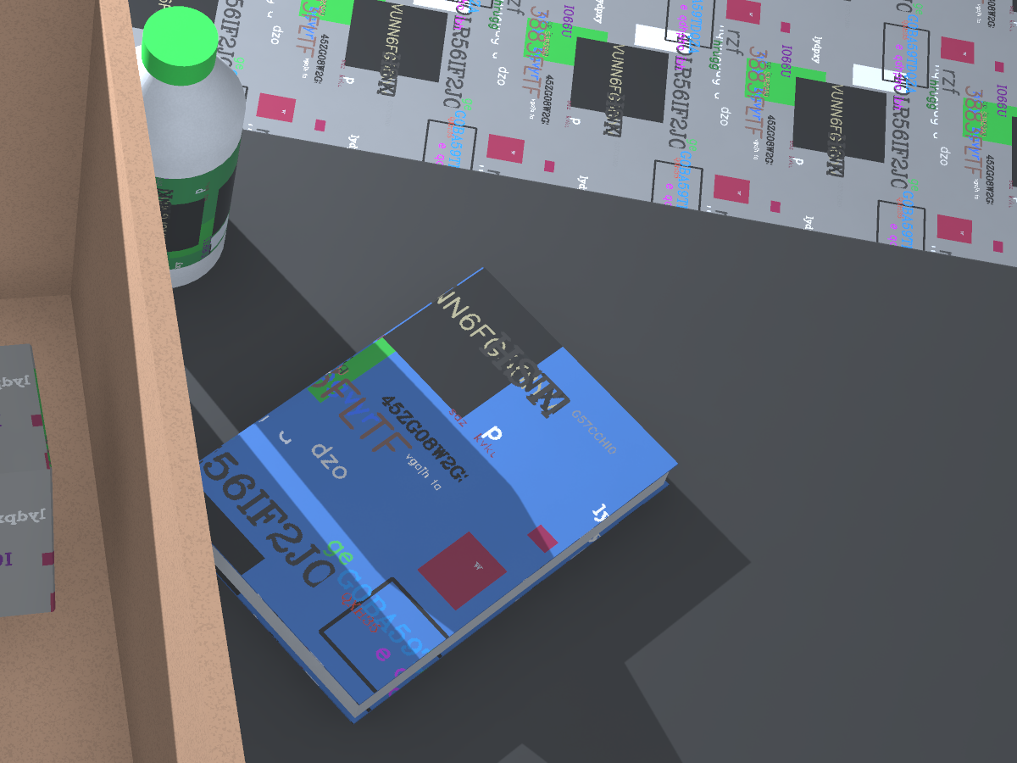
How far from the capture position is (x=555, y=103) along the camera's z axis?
7.561 feet

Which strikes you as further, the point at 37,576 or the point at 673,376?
the point at 673,376

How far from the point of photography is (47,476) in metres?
1.110

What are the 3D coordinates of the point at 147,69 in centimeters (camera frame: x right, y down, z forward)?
(-14.5, -12.5, 119.0)

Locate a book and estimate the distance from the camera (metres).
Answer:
(421, 491), 1.237 metres

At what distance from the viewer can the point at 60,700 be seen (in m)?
1.178

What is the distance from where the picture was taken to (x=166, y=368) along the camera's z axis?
1.012 m

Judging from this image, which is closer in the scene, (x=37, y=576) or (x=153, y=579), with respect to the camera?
(x=153, y=579)

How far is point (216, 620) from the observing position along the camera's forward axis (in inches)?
38.05

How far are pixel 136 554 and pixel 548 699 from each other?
0.202 metres

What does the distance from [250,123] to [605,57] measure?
292mm

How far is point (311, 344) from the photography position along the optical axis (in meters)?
1.287

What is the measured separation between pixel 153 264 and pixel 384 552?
0.228m

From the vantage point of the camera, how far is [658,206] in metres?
1.357

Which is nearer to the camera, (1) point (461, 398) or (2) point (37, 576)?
(2) point (37, 576)

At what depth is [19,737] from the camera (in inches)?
45.95

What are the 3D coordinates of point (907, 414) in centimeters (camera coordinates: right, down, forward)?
(17.7, 1.5, 132.1)

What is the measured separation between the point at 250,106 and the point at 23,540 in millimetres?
1158
